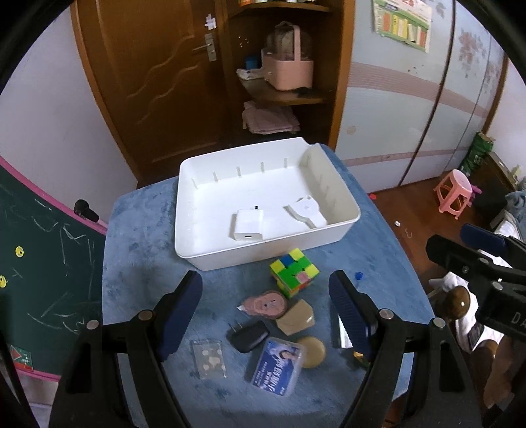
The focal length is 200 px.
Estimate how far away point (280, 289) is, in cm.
32.6
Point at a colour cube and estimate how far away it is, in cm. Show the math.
Position in the image: (293, 275)
Edge pixels: (281, 256), (304, 286)
Size in the image = √((304 − 281)² + (286 − 256)²) = 38 px
True size ≈ 5.8 cm
Depth = focal length × true size ÷ size in the image = 200 × 5.8 ÷ 38 = 30.5 cm
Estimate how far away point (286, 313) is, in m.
0.289
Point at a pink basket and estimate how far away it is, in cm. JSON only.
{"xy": [289, 71], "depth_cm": 65.9}
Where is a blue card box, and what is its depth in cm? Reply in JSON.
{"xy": [278, 365], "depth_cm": 22.7}
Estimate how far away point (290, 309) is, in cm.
29.0
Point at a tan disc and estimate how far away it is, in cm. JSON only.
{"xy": [312, 351], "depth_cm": 25.5}
